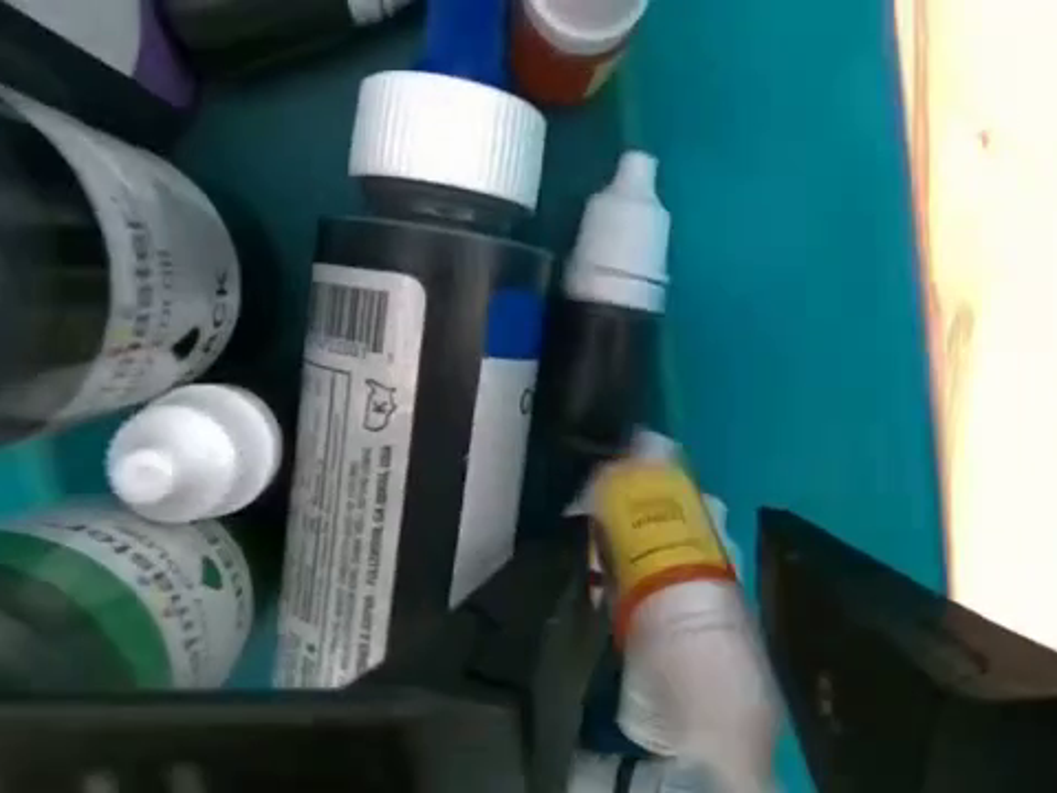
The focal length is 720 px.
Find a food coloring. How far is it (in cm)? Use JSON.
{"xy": [650, 540], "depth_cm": 9.5}
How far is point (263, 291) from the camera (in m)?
0.111
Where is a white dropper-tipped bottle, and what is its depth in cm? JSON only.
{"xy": [194, 450], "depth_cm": 8.8}
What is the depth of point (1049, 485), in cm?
14.8
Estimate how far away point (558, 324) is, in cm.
10.6
